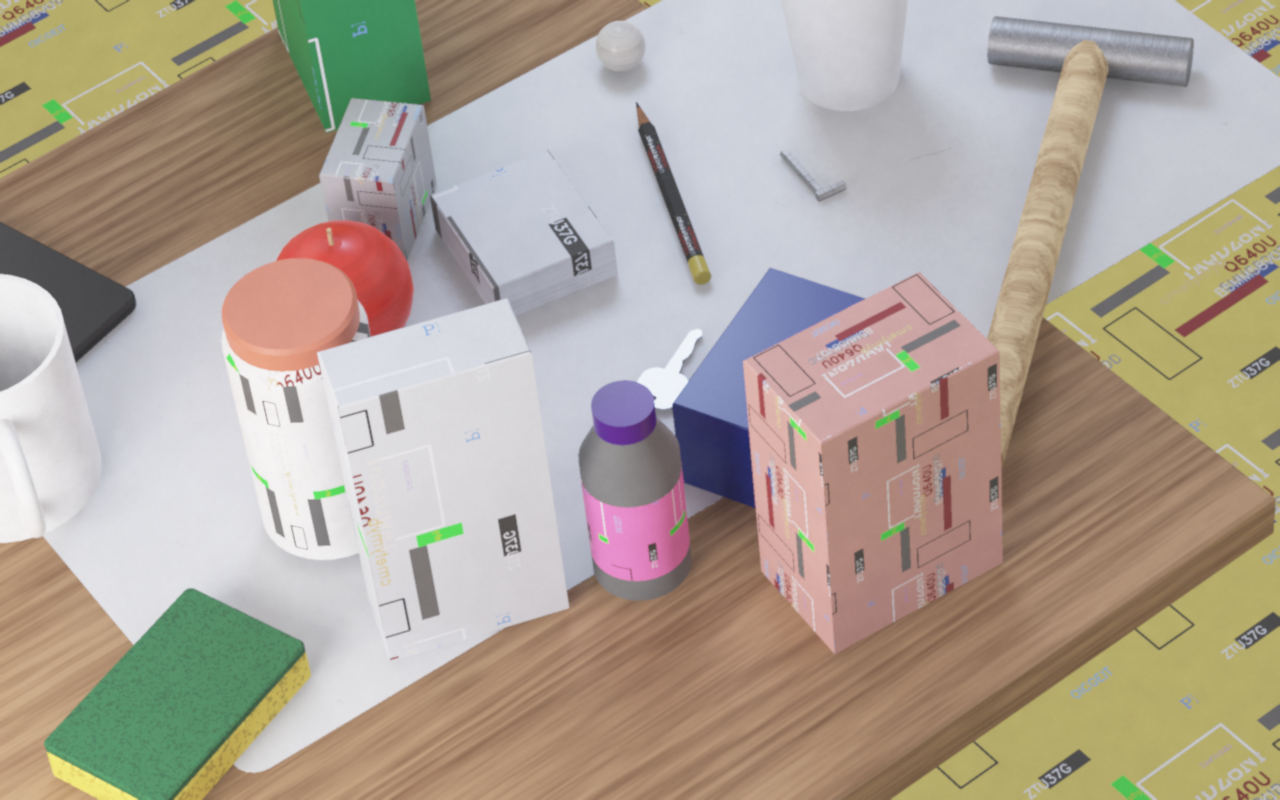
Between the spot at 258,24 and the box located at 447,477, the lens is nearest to the box located at 447,477.
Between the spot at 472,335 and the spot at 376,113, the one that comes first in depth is the spot at 472,335.
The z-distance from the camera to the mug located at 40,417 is 1.79 m.
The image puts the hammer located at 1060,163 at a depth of 1.93 m.
